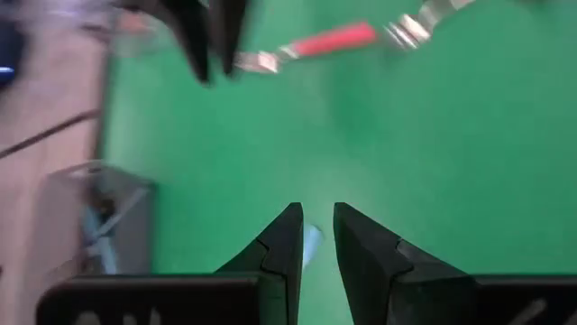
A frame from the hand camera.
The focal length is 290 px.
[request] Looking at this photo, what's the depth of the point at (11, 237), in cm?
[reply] That's 200.6 cm.
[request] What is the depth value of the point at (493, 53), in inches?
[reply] Estimated at 11.6 in.
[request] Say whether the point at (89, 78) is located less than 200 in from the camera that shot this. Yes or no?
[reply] Yes
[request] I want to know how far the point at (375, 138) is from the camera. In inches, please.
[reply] Depth: 12.6 in.
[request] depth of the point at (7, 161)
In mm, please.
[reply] The point at (7, 161) sits about 2285 mm away.
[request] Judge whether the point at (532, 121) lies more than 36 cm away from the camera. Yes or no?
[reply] No
